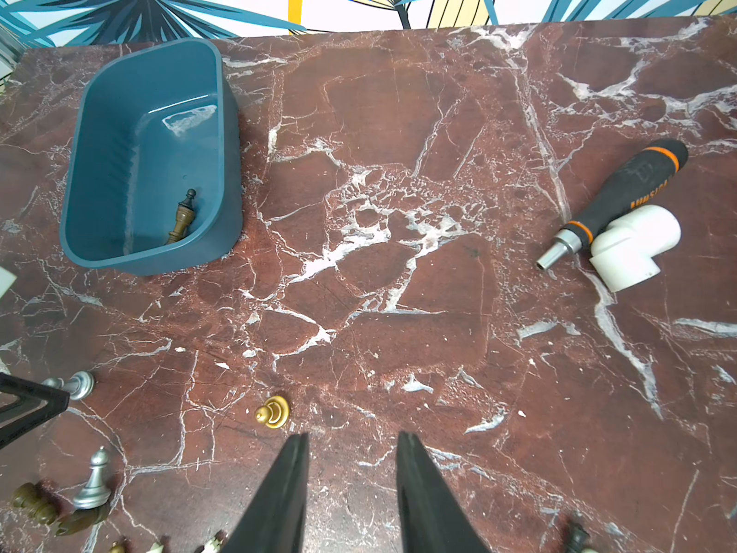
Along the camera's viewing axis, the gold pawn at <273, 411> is 26.2 cm out.
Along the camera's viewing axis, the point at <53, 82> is 43.5 cm out.
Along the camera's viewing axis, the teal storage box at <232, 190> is 29.5 cm out.
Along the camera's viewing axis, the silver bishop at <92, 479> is 25.5 cm out.
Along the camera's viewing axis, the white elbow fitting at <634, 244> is 25.9 cm out.
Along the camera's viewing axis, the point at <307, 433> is 26.9 cm out.
